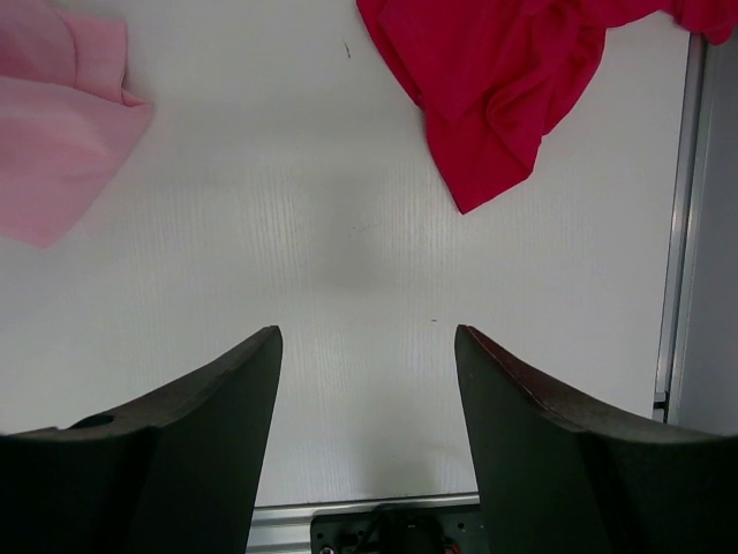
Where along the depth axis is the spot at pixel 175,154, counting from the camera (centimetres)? 37.1 centimetres
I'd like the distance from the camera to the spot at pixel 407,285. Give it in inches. 16.0 inches
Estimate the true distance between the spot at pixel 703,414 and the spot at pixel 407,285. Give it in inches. 13.2 inches
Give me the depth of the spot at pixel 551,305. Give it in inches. 16.5 inches
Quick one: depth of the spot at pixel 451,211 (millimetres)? 396 millimetres
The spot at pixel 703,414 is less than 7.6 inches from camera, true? No
